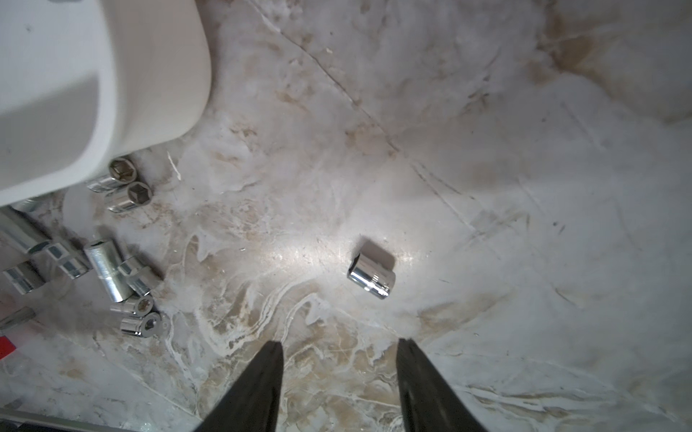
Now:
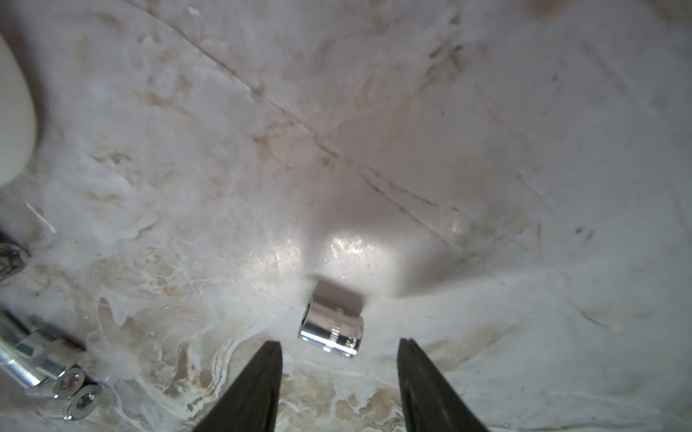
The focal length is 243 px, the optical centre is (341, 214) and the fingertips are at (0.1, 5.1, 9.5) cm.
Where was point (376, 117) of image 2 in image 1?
[429, 128]
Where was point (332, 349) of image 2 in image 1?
[371, 289]
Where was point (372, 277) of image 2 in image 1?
[406, 242]
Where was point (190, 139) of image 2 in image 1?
[302, 126]
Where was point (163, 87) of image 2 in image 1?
[295, 91]
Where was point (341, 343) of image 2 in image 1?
[379, 286]
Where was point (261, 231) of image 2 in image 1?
[333, 197]
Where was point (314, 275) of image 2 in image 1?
[364, 235]
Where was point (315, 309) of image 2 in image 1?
[362, 259]
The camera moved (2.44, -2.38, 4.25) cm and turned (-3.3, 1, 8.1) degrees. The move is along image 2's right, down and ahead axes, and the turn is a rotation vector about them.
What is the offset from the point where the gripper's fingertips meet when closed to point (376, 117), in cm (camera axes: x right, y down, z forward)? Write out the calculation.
Same point in image 1: (429, 128)
Lens distortion: small
Without the rotation = (429, 128) rotated by (3.3, -1, -8.1) degrees = (412, 101)
Disparity in x = 412 − 376 = 36 px
Pixels from centre = 412 − 341 = 71 px
Depth = (focal length × move right − pixels from centre × move ahead) / disparity = (243 × 2.44 − 71 × 4.25) / 36 = (592.92 − 301.75) / 36 = 291.17 / 36 = 8.1 cm
Right of the camera ≈ 1.2 cm
Down from the camera ≈ -3.0 cm
From the fingertips = (right, down, depth) − fingertips = (1.2, -3.0, 8.1) − (0.1, 5.1, 9.5) = (1.1, -8.1, -1.4) cm
Would the fingertips close on that exact spot? no
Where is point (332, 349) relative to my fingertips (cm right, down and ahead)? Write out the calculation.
Same point in image 1: (371, 289)
Lens distortion: small
Without the rotation = (371, 289) rotated by (3.3, -1, -8.1) degrees = (375, 269)
Disparity in y = 269 − 349 = -80 px
Pixels from centre = 269 − 214 = 55 px
Depth = (focal length × move down − pixels from centre × move ahead) / disparity = (243 × (-2.38) − 55 × 4.25) / (-80) = (-578.34 − 233.75) / (-80) = -812.09 / (-80) = 10.2 cm
Right of the camera ≈ -0.3 cm
Down from the camera ≈ 5.3 cm
From the fingertips = (right, down, depth) − fingertips = (-0.3, 5.3, 10.2) − (0.1, 5.1, 9.5) = (-0.4, 0.2, 0.7) cm
Would the fingertips close on that exact spot? maybe
